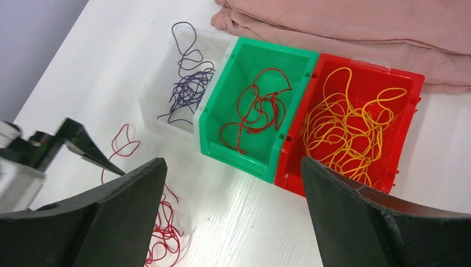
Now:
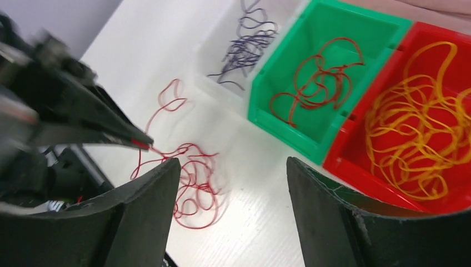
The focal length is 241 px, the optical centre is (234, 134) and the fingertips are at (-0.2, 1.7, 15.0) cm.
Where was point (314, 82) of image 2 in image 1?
[254, 109]
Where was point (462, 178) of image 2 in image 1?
[379, 172]
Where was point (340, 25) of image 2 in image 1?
[265, 59]
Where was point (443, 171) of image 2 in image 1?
[366, 168]
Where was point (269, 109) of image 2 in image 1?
[219, 139]
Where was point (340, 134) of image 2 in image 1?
[282, 154]
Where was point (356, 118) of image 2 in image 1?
[292, 137]
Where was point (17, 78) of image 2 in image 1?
out of view
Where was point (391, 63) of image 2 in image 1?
[310, 88]
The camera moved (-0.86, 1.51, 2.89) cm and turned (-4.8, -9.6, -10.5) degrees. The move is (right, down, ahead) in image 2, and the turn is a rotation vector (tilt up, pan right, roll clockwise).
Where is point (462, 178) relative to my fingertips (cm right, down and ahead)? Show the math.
Match in image 1: (379, 172)
Lens distortion: small
Without the rotation = (379, 172) rotated by (4.8, 9.6, 10.5) degrees = (429, 187)
Shift in x = 429 − 462 = -33 px
Pixels from centre = 429 − 234 = 195 px
Depth = (focal length × move right − pixels from centre × move ahead) ÷ shift = (241 × (-0.86) − 195 × 2.89) ÷ (-33) = (-207.26 − 563.55) ÷ (-33) = -770.81 ÷ (-33) = 23.4 cm
Right of the camera ≈ 22.4 cm
Down from the camera ≈ 4.4 cm
Offset = (right, down, depth) − fingertips = (22.4, 4.4, 23.4) − (-0.2, 1.7, 15.0) = (22.6, 2.7, 8.4) cm
Is that point where the fingertips would close? no
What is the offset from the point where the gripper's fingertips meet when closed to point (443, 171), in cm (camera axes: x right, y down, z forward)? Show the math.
Match in image 1: (366, 168)
Lens distortion: small
Without the rotation = (366, 168) rotated by (4.8, 9.6, 10.5) degrees = (414, 180)
Shift in x = 414 − 443 = -29 px
Pixels from centre = 414 − 234 = 180 px
Depth = (focal length × move right − pixels from centre × move ahead) ÷ shift = (241 × (-0.86) − 180 × 2.89) ÷ (-29) = (-207.26 − 520.2) ÷ (-29) = -727.46 ÷ (-29) = 25.1 cm
Right of the camera ≈ 22.1 cm
Down from the camera ≈ 3.9 cm
Offset = (right, down, depth) − fingertips = (22.1, 3.9, 25.1) − (-0.2, 1.7, 15.0) = (22.3, 2.2, 10.1) cm
Is that point where the fingertips would close? no
